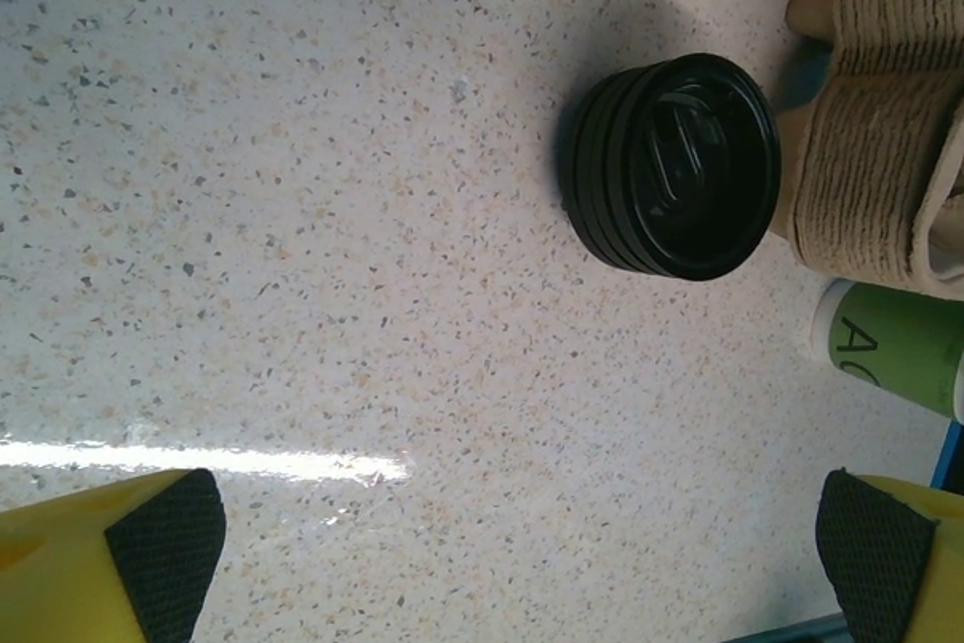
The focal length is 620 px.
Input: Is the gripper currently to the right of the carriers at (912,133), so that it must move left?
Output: no
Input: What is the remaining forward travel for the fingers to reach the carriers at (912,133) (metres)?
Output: 0.200m
